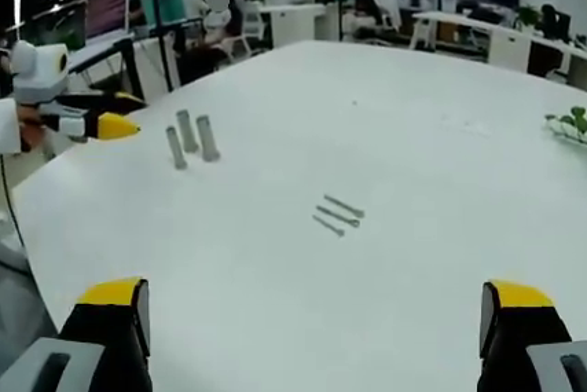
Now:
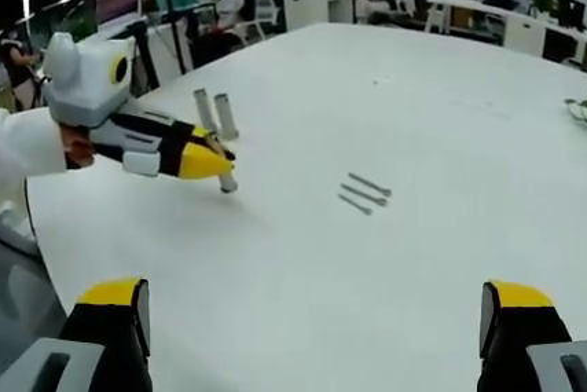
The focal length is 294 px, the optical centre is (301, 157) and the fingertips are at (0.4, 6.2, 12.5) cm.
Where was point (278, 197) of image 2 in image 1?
[255, 218]
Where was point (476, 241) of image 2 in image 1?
[451, 259]
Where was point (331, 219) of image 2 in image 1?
[307, 241]
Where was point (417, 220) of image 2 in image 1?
[390, 240]
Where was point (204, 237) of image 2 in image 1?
[184, 253]
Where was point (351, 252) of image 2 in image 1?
[324, 272]
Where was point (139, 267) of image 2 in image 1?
[132, 272]
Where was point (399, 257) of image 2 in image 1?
[372, 277]
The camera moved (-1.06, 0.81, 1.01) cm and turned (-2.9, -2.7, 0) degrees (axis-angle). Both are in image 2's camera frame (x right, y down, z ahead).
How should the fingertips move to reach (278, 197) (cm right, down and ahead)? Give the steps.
Match in image 1: (255, 218)
Lens distortion: small
Without the rotation = (255, 218) rotated by (2.9, 2.7, 0) degrees = (269, 202)
Shift in x = 269 - 278 = -9 px, too small to triangulate
Estimated depth ≈ 29.9 cm
Right of the camera = (x - centre x) × depth / focal length = (278 - 301) × 29.9 / 294 = -2.3 cm
Down from the camera = (y - centre y) × depth / focal length = (197 - 157) × 29.9 / 294 = 4.1 cm
Offset = (right, down, depth) - fingertips = (-2.3, 4.1, 29.9) - (0.4, 6.2, 12.5) = (-2.7, -2.1, 17.4) cm
Would closing now pinch that exact spot? no
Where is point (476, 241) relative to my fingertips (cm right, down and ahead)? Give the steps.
Match in image 1: (451, 259)
Lens distortion: too large to triangulate
Estimated depth ≈ 22.3 cm
Right of the camera ≈ 15.8 cm
Down from the camera ≈ 7.5 cm
Offset = (right, down, depth) - fingertips = (15.8, 7.5, 22.3) - (0.4, 6.2, 12.5) = (15.4, 1.3, 9.8) cm
Would closing now pinch that exact spot? no
